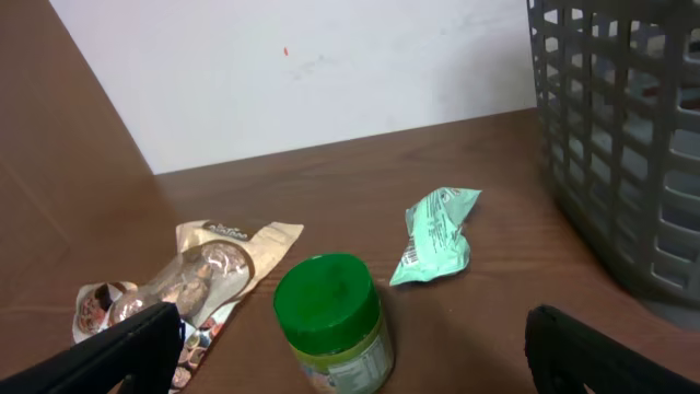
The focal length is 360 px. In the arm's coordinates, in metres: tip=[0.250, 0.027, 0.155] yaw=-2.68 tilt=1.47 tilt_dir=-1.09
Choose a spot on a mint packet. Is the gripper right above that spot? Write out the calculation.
Mint packet: pixel (435, 253)
Spot straight below the gripper: below the picture
Offset right in the picture: about 0.041 m
Offset up in the picture: about 0.162 m
Picture right, in the arm's axes = (cos(yaw), sin(yaw)) = (cos(-2.68), sin(-2.68)) = (-0.895, -0.445)
Picture up, in the arm's axes = (-sin(yaw), cos(yaw)) = (0.445, -0.895)
Move = offset right * picture right + offset up * picture up = 0.041 * (-0.895, -0.445) + 0.162 * (0.445, -0.895) = (0.035, -0.163) m
New position = tip + move = (0.250, 0.027) + (0.035, -0.163) = (0.285, -0.136) m
Distance to move = sqrt(0.035^2 + (-0.163)^2) = 0.167 m
Lined up (within 0.02 m)? 0.167 >= 0.02, so no
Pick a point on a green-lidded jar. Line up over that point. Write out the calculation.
Green-lidded jar: pixel (329, 312)
Spot straight below the gripper: below the picture
Offset right in the picture: about -0.033 m
Offset up in the picture: about 0.081 m
Picture right, in the arm's axes = (cos(yaw), sin(yaw)) = (cos(-2.68), sin(-2.68)) = (-0.895, -0.445)
Picture up, in the arm's axes = (-sin(yaw), cos(yaw)) = (0.445, -0.895)
Move = offset right * picture right + offset up * picture up = -0.033 * (-0.895, -0.445) + 0.081 * (0.445, -0.895) = (0.066, -0.058) m
New position = tip + move = (0.250, 0.027) + (0.066, -0.058) = (0.316, -0.031) m
Distance to move = sqrt(0.066^2 + (-0.058)^2) = 0.088 m
Lined up before the move (within 0.02 m)? 0.088 >= 0.02, so no
